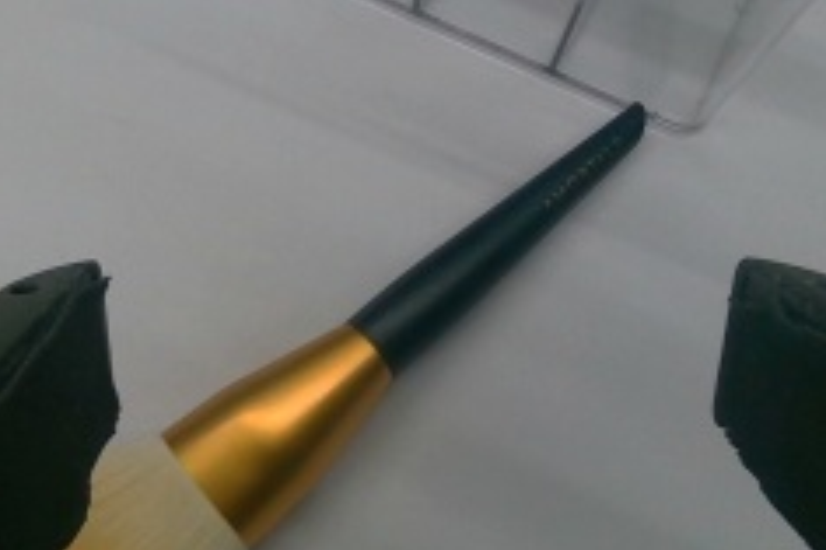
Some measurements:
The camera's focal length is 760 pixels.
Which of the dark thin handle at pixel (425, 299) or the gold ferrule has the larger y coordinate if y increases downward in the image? the gold ferrule
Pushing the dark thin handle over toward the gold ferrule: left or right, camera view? left
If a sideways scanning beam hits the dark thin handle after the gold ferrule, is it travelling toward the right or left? right
